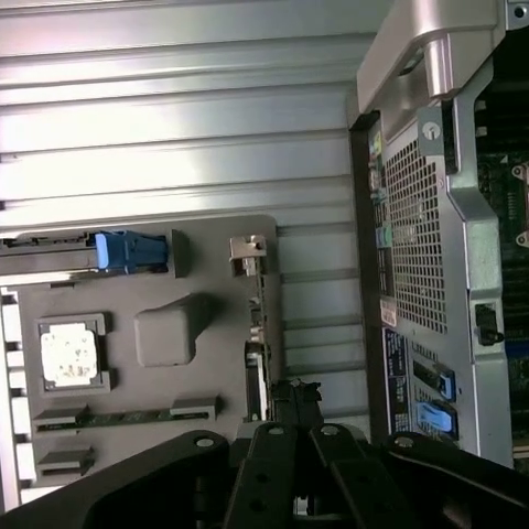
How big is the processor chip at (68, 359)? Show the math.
Actual size ≈ 5.0 cm
Edges: (65, 325), (72, 386)
Size in the image = √((72 − 65)² + (386 − 325)²) = 61 px
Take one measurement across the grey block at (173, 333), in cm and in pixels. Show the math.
Actual size ≈ 3.2 cm
Edges: (171, 304), (176, 365)
Size in the image = √((176 − 171)² + (365 − 304)²) = 61 px
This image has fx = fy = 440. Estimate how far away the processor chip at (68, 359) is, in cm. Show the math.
Depth = focal length × actual size / size in the image = 440 × 5.0 / 61 = 36.1 cm
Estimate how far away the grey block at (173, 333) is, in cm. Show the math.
Depth = focal length × actual size / size in the image = 440 × 3.2 / 61 = 23.1 cm
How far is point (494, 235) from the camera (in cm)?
20.0
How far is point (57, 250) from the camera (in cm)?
21.1
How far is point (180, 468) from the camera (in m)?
0.093
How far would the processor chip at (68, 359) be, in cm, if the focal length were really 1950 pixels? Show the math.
Depth = focal length × actual size / size in the image = 1950 × 5.0 / 61 = 159.8 cm
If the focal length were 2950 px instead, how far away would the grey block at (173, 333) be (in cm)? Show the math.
Depth = focal length × actual size / size in the image = 2950 × 3.2 / 61 = 154.8 cm
